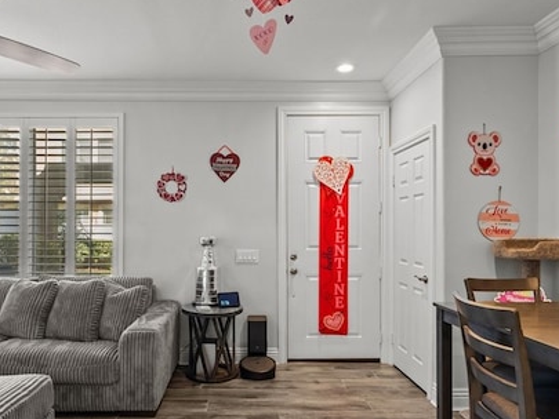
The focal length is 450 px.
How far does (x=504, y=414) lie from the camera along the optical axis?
1.70m

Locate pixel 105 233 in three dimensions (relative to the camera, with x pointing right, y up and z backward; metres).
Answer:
(-1.61, -0.22, -4.04)

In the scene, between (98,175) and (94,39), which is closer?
(94,39)

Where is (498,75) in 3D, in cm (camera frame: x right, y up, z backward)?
(151, 93, -331)

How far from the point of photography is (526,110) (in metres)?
3.31

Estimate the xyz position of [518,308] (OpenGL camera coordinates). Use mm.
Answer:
(1168, -489, -2339)

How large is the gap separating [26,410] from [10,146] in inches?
109

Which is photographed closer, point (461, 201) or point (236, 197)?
point (461, 201)

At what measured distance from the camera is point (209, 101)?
13.8ft

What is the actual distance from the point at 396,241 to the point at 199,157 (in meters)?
1.94

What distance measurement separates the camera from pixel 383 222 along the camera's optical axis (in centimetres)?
429

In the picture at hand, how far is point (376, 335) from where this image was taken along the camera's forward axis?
4.28 m

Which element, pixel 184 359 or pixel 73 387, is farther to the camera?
pixel 184 359

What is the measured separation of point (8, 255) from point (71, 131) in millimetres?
1273

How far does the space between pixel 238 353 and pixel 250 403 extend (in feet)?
3.07

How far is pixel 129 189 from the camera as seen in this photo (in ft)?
13.4

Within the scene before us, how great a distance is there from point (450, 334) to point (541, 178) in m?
1.52

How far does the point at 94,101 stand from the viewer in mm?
4094

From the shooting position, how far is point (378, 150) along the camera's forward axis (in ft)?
14.2

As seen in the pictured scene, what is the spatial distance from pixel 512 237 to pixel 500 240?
0.26 meters

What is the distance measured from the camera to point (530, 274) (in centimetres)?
303
